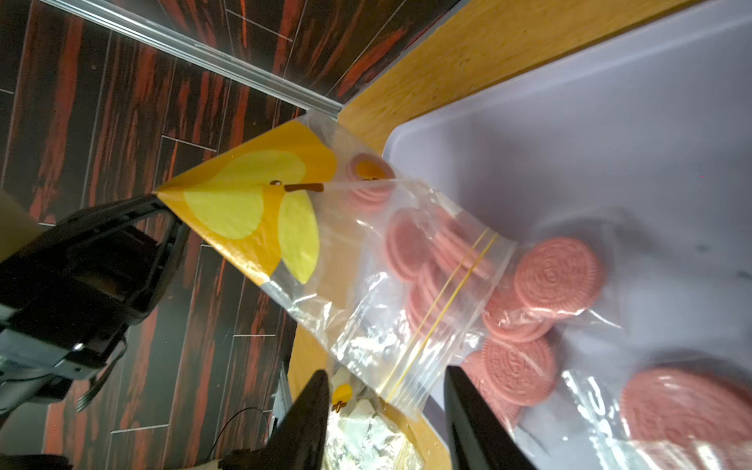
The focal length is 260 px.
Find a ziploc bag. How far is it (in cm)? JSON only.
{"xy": [340, 234], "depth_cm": 15.9}
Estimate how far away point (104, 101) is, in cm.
57.8
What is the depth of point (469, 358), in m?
0.191
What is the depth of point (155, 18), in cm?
54.6
